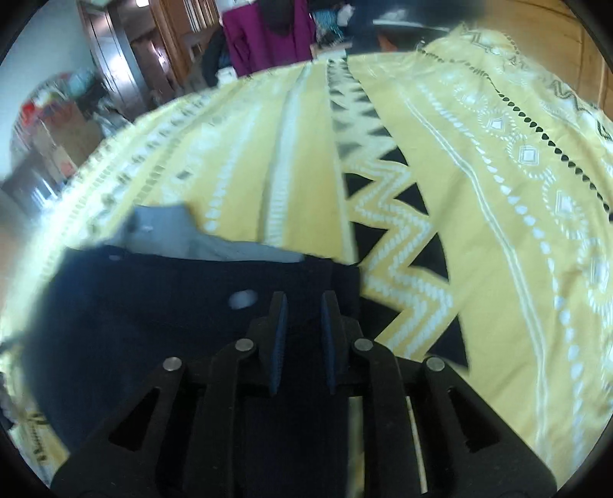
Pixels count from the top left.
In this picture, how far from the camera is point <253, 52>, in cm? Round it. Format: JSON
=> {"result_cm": 92}
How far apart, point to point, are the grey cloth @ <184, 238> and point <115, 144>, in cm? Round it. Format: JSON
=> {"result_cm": 92}
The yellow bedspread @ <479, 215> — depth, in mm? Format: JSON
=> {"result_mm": 187}
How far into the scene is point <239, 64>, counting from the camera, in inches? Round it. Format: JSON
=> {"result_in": 39}
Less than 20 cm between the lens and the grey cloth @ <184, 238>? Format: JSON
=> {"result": false}
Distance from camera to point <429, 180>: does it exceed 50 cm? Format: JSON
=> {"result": false}
